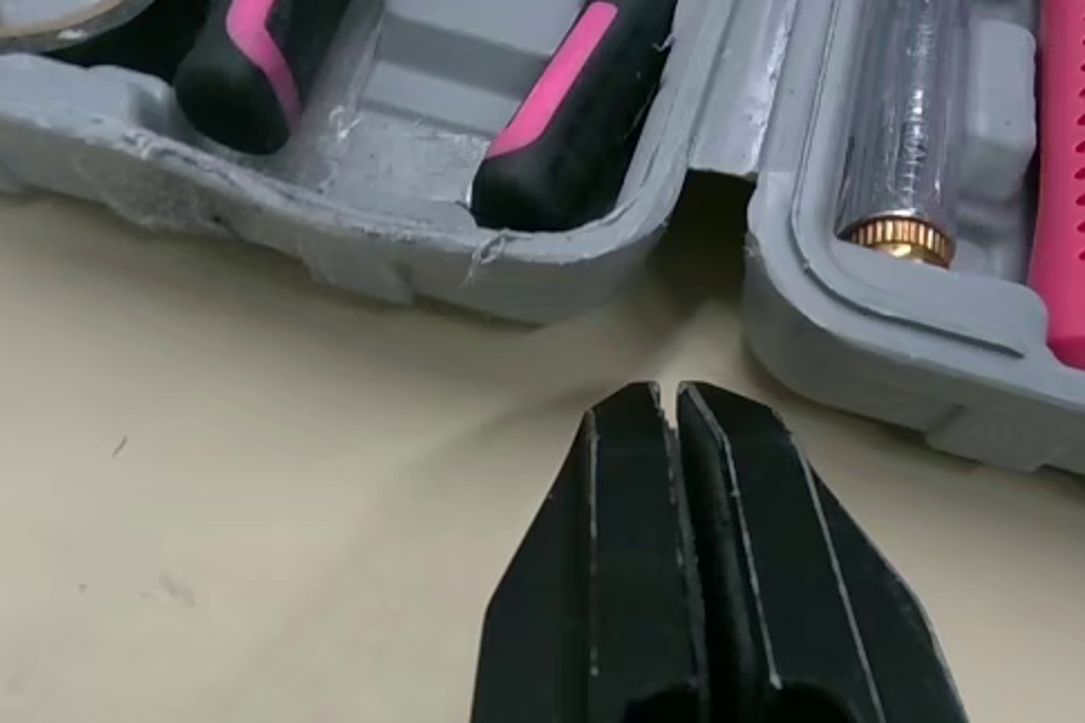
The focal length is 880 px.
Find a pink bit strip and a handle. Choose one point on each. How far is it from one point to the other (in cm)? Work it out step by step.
Pink bit strip: pixel (542, 104), depth ≈ 10.2 cm
Handle: pixel (542, 177), depth ≈ 9.8 cm
Difference in the image plane ≈ 1.0 cm
Depth difference = 10.2 - 9.8 = 0.4 cm
Straight-line distance = sqrt(difference in the image plane^2 + depth difference^2) = sqrt(1.0^2 + 0.4^2) = 1.1 cm
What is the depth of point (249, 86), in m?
0.100
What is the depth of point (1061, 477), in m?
0.110
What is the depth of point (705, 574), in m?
0.067
